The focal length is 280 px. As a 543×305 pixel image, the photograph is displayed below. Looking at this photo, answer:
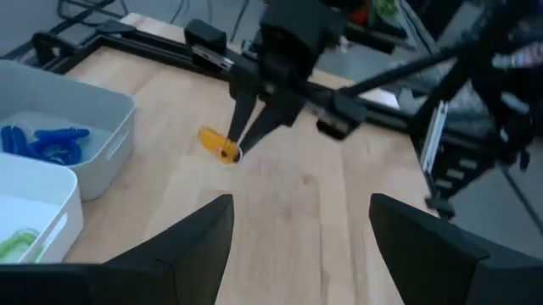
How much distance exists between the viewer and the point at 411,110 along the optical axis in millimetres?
669

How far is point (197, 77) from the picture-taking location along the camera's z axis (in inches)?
22.84

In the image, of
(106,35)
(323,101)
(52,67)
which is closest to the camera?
(323,101)

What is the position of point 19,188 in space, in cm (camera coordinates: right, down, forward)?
(-28.8, 3.7, 30.7)

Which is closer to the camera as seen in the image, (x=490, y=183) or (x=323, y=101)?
(x=323, y=101)

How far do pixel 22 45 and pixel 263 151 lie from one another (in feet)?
7.172

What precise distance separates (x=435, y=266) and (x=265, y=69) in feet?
0.690

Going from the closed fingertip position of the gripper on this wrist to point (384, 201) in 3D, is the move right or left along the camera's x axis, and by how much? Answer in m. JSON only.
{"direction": "right", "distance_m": 0.028}

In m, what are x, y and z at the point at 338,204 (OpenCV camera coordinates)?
(0.106, 0.081, 0.452)

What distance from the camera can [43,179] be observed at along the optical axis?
293mm

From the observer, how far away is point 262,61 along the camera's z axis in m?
0.244

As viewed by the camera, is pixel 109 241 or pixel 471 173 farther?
pixel 471 173

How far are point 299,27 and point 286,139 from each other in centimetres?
32.3

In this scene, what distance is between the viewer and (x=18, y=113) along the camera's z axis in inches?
15.69

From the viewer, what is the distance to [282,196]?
432mm

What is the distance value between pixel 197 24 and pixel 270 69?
78mm

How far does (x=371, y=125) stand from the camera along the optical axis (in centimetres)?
63.6

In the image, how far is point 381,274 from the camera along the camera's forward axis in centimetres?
38.5

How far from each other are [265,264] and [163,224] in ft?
0.463

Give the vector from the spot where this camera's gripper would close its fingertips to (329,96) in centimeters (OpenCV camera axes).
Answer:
(4.1, -7.4, 14.3)

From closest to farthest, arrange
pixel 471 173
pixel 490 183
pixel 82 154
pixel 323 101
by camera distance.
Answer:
pixel 323 101 → pixel 82 154 → pixel 471 173 → pixel 490 183

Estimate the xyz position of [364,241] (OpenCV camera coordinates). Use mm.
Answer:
(138, 131, 415)

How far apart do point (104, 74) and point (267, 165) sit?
1.161ft

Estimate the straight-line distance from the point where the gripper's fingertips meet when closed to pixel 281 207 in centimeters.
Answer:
31.4

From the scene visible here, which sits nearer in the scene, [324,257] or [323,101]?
[323,101]

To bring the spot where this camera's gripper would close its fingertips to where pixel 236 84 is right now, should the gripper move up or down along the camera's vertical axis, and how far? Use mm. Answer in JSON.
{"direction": "up", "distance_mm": 83}

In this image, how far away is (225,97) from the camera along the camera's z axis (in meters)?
0.561
